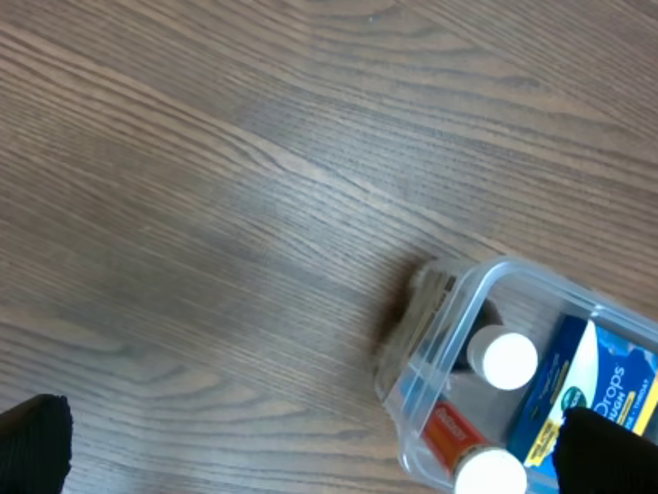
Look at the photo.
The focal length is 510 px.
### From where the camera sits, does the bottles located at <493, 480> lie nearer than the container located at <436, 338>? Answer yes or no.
Yes

